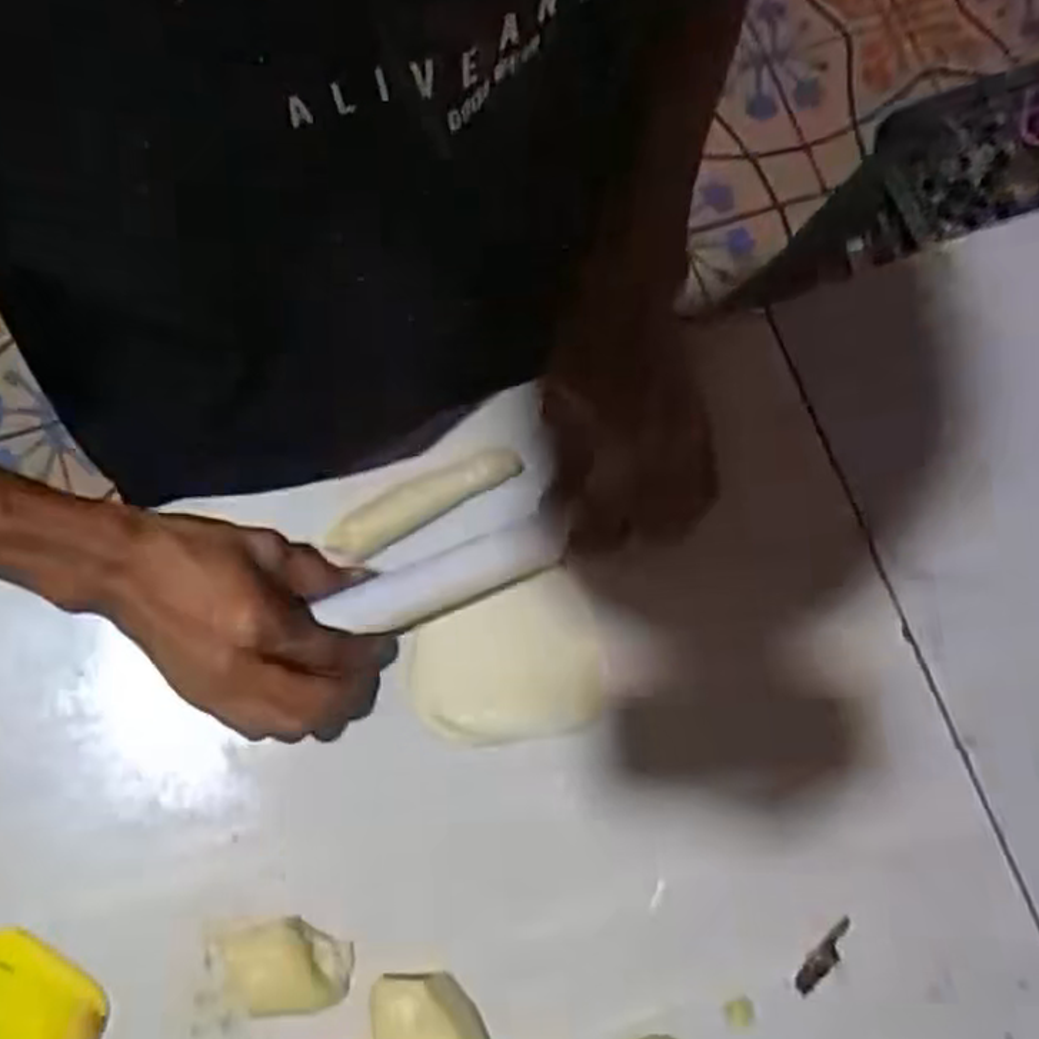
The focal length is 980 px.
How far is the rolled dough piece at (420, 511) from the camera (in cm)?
50.3
